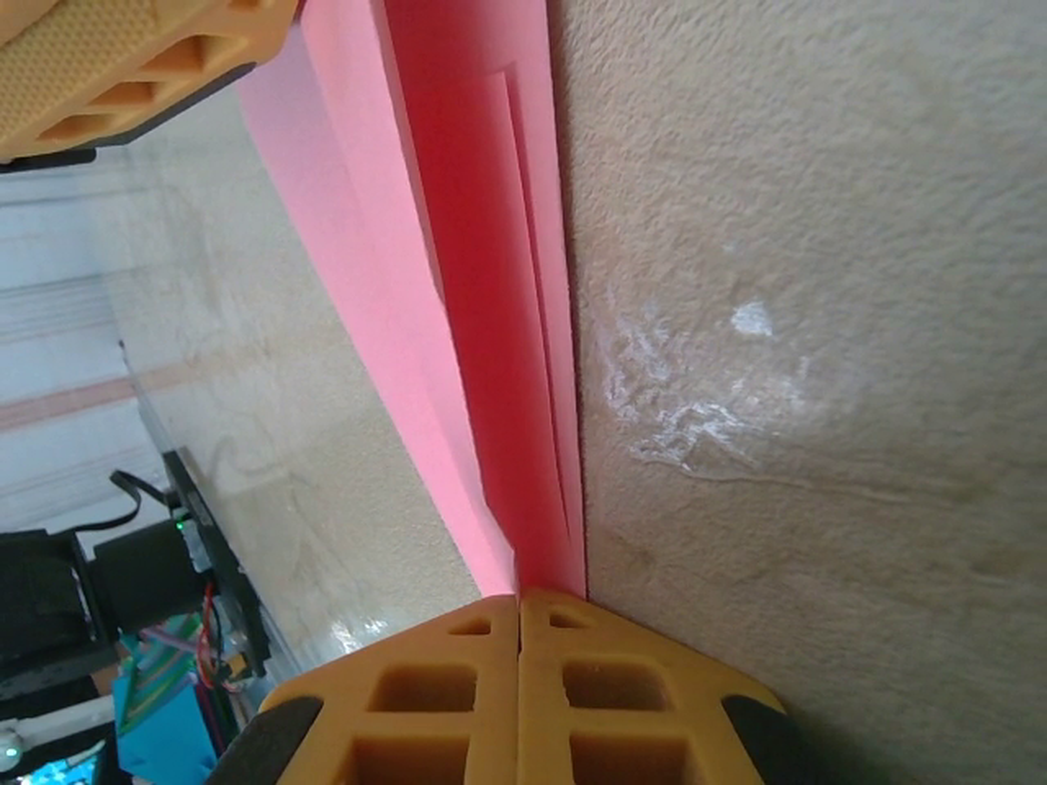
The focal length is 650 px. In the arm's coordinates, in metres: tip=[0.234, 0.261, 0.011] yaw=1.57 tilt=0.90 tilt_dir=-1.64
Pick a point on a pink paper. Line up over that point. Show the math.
Pink paper: at (475, 295)
Where the gripper would land: (545, 608)
Error right in the image: about -0.010 m
Error up in the image: about 0.047 m
Image right, in the arm's axes = (cos(yaw), sin(yaw)) = (cos(1.57), sin(1.57)) = (0.001, 1.000)
Image up, in the arm's axes = (-sin(yaw), cos(yaw)) = (-1.000, 0.001)
Move = error right * image right + error up * image up = -0.010 * (0.001, 1.000) + 0.047 * (-1.000, 0.001) = (-0.047, -0.010) m
Goal = tip + move = (0.234, 0.261) + (-0.047, -0.010) = (0.187, 0.251) m
Distance to move = sqrt((-0.047)^2 + (-0.010)^2) = 0.048 m
Lined up before the move (within 0.02 m)? 0.048 >= 0.02, so no
